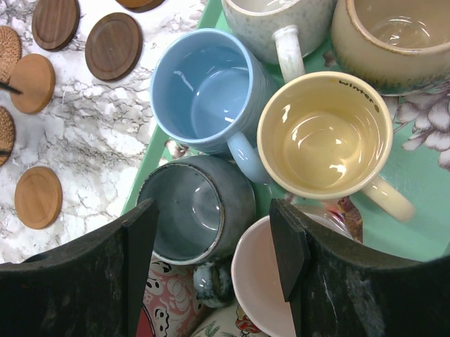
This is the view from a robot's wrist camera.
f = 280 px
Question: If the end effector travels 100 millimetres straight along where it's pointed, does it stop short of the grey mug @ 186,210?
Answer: no

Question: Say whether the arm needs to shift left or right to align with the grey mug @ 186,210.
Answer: left

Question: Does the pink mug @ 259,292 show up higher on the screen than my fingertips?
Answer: no

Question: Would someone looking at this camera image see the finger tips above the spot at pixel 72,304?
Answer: yes

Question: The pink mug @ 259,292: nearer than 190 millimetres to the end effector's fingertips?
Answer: yes

